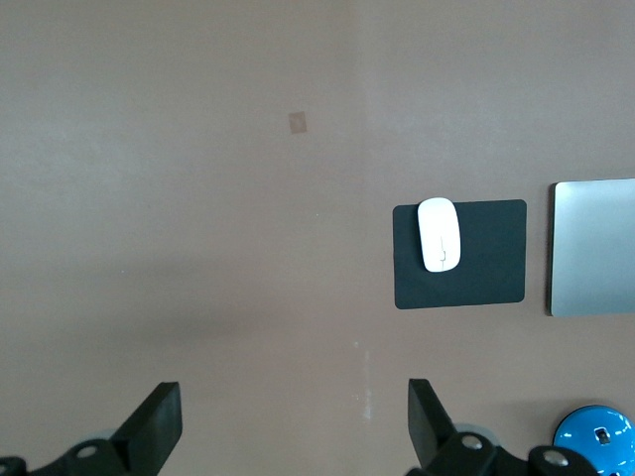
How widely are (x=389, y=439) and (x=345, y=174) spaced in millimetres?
442

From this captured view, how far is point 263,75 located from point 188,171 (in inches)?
6.91

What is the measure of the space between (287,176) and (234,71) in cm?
16.4

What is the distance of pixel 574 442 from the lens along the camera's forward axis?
621 mm

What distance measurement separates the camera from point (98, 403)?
613 mm

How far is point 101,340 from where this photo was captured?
598mm

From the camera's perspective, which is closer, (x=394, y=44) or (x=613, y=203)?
(x=394, y=44)

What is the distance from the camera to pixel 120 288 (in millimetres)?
587

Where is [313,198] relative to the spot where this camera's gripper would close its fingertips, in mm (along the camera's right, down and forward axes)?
(-1, -127, 410)

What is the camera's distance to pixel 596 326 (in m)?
0.616

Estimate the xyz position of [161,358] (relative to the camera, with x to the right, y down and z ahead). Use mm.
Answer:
(-252, 184, 605)

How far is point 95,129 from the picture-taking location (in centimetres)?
55.2

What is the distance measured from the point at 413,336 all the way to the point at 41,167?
616 mm

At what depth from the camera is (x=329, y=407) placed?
62.4cm

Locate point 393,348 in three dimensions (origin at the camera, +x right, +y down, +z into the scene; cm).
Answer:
(11.6, 17.0, 61.3)

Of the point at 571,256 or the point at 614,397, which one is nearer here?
the point at 571,256

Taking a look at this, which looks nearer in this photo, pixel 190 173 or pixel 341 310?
pixel 190 173

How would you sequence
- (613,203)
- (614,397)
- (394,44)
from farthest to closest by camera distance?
(614,397)
(613,203)
(394,44)

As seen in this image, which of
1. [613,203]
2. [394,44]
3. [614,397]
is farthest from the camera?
[614,397]

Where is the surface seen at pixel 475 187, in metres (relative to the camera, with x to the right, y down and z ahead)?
(0.234, -0.082, 0.579)

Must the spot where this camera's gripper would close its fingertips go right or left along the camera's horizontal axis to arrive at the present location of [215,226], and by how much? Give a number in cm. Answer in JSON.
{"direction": "left", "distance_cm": 14.7}

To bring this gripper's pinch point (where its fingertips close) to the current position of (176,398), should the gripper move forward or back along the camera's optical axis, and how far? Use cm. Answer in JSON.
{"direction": "back", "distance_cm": 1.9}

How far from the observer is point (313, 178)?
57.0 cm

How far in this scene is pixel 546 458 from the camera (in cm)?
9.5

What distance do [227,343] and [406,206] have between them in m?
0.349

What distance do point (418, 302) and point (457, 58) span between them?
0.367m

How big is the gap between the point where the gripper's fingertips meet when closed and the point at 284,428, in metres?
0.526
